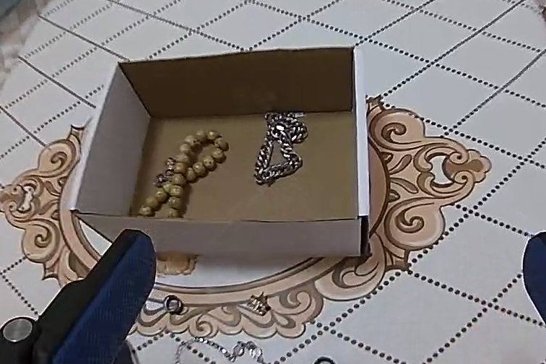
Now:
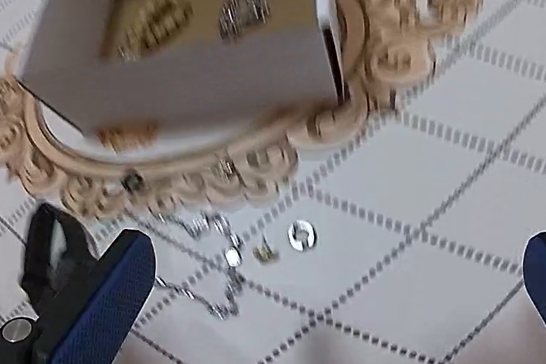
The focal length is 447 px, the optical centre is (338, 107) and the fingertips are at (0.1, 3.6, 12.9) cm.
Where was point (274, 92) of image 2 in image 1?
[306, 250]
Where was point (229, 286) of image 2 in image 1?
out of view
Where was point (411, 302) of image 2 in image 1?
out of view
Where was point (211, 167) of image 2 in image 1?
[247, 302]
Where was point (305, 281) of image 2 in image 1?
out of view
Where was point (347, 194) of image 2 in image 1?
[364, 337]
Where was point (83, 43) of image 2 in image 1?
[125, 172]
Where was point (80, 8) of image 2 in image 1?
[124, 139]
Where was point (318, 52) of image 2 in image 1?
[353, 232]
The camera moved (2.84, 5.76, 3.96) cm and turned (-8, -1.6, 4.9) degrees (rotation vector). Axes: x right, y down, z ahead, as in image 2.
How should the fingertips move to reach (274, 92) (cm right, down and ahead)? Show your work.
In image 1: (306, 250)
Lens distortion: small
With the camera's turn undone = (306, 250) rotated by (8, 1.6, -4.9) degrees = (329, 185)
Parallax in y = 185 - 92 = 93 px
Pixels from centre = 185 - 107 = 78 px
Depth = (focal length × move down - pixels from centre × move ahead) / parallax = (447 × 5.76 - 78 × 3.96) / 93 = (2574.72 - 308.88) / 93 = 2265.84 / 93 = 24.4 cm
Right of the camera = (x - centre x) × depth / focal length = (274 - 338) × 24.4 / 447 = -3.5 cm
Down from the camera = (y - centre y) × depth / focal length = (92 - 107) × 24.4 / 447 = -0.8 cm
From the fingertips = (right, down, depth) - fingertips = (-3.5, -0.8, 24.4) - (0.1, 3.6, 12.9) = (-3.6, -4.4, 11.5) cm
Is that point where the fingertips would close? no
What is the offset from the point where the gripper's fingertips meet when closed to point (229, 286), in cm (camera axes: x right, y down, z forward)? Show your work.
In image 1: out of view, so can't triangulate
Depth ≈ 20.8 cm
Right of the camera ≈ -5.5 cm
Down from the camera ≈ 9.1 cm
From the fingertips = (right, down, depth) - fingertips = (-5.5, 9.1, 20.8) - (0.1, 3.6, 12.9) = (-5.6, 5.5, 7.9) cm
Is that point where the fingertips would close? no
